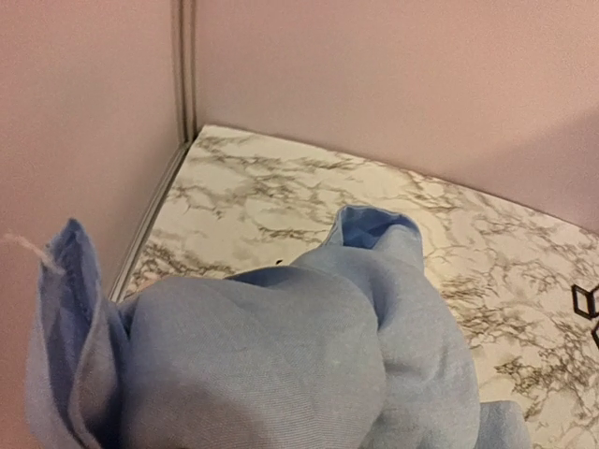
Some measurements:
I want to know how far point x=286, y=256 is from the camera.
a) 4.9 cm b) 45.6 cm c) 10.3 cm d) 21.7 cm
b)

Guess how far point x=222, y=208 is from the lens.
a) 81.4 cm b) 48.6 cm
b)

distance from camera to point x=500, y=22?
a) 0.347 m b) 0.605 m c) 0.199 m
a)

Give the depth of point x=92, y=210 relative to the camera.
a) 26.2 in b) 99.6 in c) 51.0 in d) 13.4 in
d)

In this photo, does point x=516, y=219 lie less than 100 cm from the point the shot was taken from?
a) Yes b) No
a)

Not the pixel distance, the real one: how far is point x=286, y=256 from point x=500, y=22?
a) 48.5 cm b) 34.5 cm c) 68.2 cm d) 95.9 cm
a)

